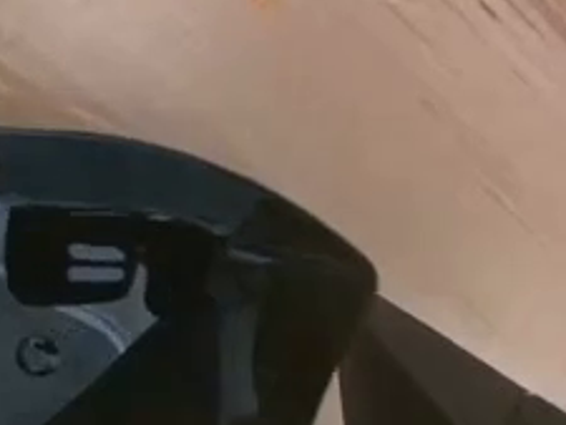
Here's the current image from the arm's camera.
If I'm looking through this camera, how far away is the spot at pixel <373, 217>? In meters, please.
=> About 0.125 m.
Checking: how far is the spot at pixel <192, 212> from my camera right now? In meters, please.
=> The spot at pixel <192, 212> sits about 0.119 m away.
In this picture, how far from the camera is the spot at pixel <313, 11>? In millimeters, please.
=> The depth is 119 mm.
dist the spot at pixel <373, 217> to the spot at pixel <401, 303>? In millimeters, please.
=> I get 14 mm.
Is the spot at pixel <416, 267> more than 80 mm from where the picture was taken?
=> yes
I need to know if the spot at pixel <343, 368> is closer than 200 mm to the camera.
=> yes
